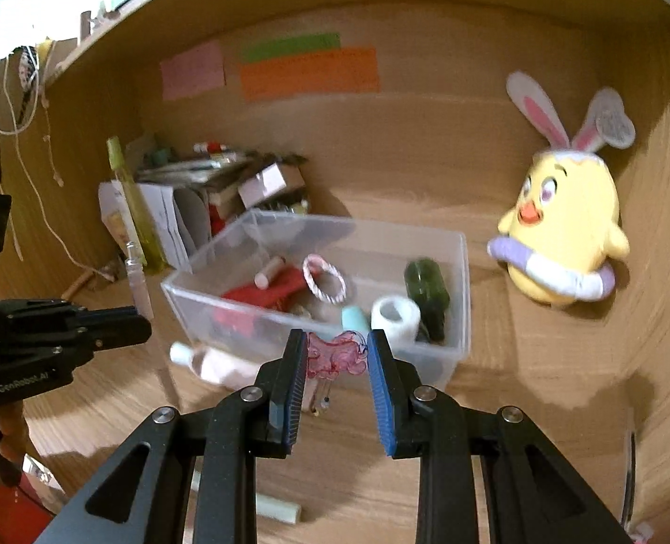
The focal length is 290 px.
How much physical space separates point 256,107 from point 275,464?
1.487 ft

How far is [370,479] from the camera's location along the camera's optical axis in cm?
16.6

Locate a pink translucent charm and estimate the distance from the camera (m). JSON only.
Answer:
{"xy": [337, 355], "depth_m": 0.131}

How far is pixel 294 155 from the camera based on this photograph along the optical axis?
15.86 inches

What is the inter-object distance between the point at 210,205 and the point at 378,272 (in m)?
0.25

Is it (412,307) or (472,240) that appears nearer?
(412,307)

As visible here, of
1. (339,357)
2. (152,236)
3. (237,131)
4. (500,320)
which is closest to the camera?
(339,357)

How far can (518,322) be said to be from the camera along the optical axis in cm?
27.1

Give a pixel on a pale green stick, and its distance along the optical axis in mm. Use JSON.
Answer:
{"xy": [276, 508], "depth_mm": 139}

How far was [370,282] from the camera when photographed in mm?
345

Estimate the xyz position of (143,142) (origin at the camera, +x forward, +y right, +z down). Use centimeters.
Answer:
(41.6, -35.8, -24.1)

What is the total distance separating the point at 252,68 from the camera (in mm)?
347

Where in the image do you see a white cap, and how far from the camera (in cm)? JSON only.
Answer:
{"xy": [394, 316], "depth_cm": 23.7}

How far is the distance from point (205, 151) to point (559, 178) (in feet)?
1.67

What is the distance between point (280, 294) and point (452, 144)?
292mm

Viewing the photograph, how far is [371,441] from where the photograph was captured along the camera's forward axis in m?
0.19

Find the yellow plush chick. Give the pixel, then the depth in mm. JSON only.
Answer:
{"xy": [565, 233], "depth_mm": 215}

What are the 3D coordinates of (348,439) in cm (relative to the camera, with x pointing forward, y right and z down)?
(19.4, 1.0, 12.7)

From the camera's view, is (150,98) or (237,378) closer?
(237,378)

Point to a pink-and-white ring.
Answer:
(324, 279)

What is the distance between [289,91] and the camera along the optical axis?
0.36 meters

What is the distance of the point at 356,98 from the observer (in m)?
0.34

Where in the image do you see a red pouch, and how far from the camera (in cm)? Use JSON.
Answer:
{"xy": [264, 296], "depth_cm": 28.4}
